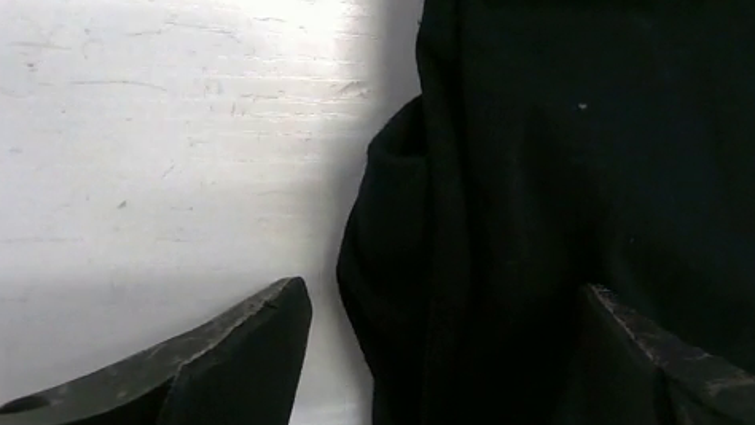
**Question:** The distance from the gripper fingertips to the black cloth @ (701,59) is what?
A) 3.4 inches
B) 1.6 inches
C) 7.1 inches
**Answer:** A

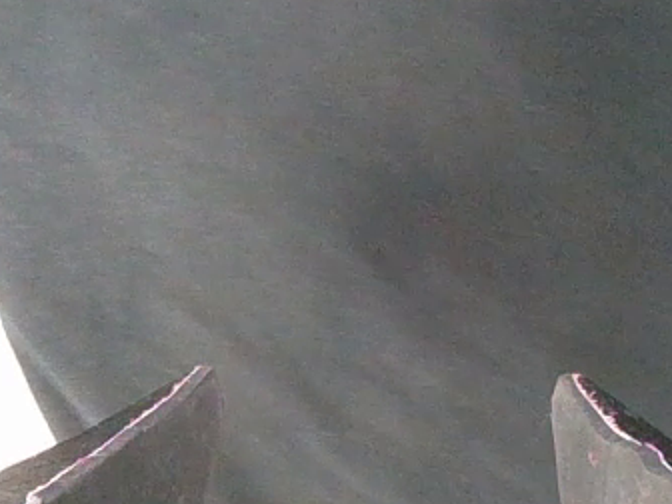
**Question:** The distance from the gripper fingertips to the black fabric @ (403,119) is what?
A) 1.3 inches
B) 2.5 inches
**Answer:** B

